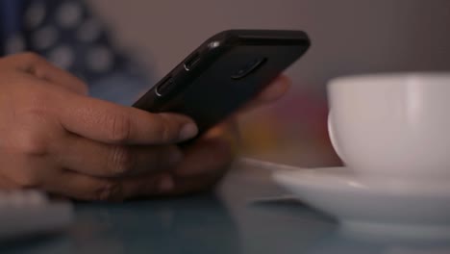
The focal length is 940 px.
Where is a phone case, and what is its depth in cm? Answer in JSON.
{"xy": [225, 74], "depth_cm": 56.3}
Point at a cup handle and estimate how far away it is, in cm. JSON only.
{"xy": [334, 136], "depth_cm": 50.5}
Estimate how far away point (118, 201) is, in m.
0.593
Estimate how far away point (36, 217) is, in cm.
43.6
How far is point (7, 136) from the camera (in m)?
0.576
